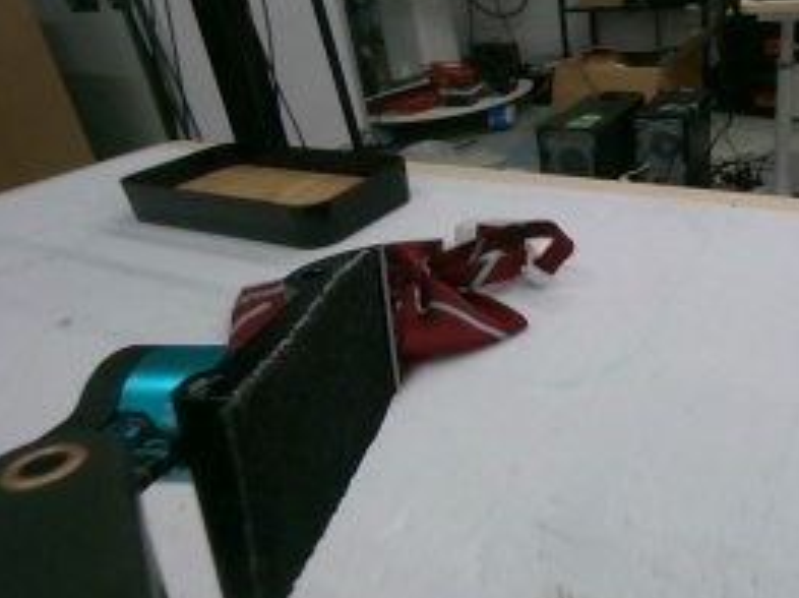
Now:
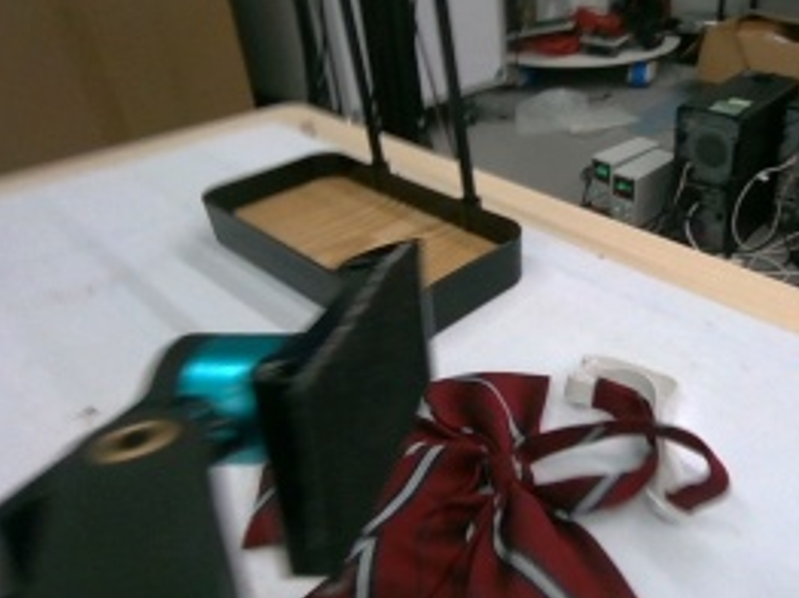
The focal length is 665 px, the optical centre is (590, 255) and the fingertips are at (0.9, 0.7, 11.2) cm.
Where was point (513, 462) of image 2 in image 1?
[423, 268]
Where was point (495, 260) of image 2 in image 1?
[387, 180]
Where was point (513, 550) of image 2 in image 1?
[431, 301]
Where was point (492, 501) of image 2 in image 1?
[412, 290]
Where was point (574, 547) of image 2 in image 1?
[475, 303]
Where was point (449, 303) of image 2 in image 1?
[356, 211]
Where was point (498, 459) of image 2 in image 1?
[412, 270]
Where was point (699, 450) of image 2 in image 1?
[551, 232]
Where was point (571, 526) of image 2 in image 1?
[471, 294]
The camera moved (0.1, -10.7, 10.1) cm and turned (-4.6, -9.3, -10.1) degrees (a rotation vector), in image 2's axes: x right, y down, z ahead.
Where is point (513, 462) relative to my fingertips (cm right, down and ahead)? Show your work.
In image 1: (423, 268)
Lens distortion: small
Corrected for the turn = (423, 268) rotated by (4.6, 9.3, 10.1) degrees = (538, 196)
Parallax in y = 196 - 462 = -266 px
Pixels from centre = 196 - 255 = -59 px
Depth = (focal length * move down - pixels from centre * move ahead) / parallax = (665 * (-10.7) - (-59) * 10.1) / (-266) = (-7115.5 - (-595.9)) / (-266) = -6519.6 / (-266) = 24.5 cm
Right of the camera = (x - centre x) * depth / focal length = (513 - 590) * 24.5 / 665 = -2.8 cm
Down from the camera = (y - centre y) * depth / focal length = (462 - 255) * 24.5 / 665 = 7.6 cm
Offset = (right, down, depth) - fingertips = (-2.8, 7.6, 24.5) - (0.9, 0.7, 11.2) = (-3.7, 6.9, 13.3) cm
Between the fingers? no
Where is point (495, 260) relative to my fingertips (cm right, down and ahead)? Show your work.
In image 1: (387, 180)
Lens distortion: small
Corrected for the turn = (387, 180) rotated by (4.6, 9.3, 10.1) degrees = (518, 104)
Parallax in y = 104 - 260 = -156 px
Pixels from centre = 104 - 255 = -151 px
Depth = (focal length * move down - pixels from centre * move ahead) / parallax = (665 * (-10.7) - (-151) * 10.1) / (-156) = (-7115.5 - (-1525.1)) / (-156) = -5590.4 / (-156) = 35.8 cm
Right of the camera = (x - centre x) * depth / focal length = (495 - 590) * 35.8 / 665 = -5.1 cm
Down from the camera = (y - centre y) * depth / focal length = (260 - 255) * 35.8 / 665 = 0.3 cm
Offset = (right, down, depth) - fingertips = (-5.1, 0.3, 35.8) - (0.9, 0.7, 11.2) = (-6.0, -0.4, 24.6) cm
Between the fingers? no
